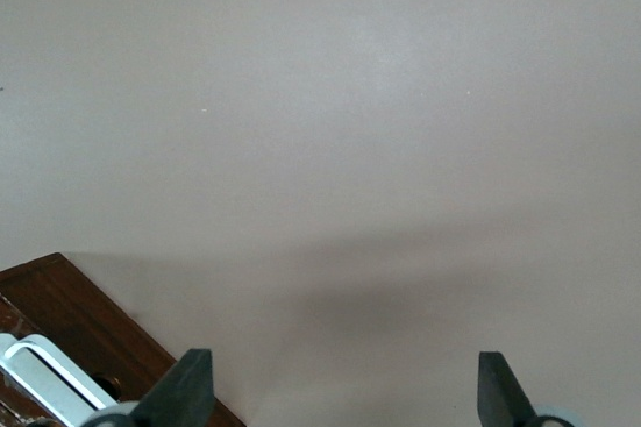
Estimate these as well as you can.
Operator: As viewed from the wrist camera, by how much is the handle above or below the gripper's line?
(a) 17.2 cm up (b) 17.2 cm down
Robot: b
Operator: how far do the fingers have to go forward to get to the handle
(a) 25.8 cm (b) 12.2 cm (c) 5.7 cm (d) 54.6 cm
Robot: a
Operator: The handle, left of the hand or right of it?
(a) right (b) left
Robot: b
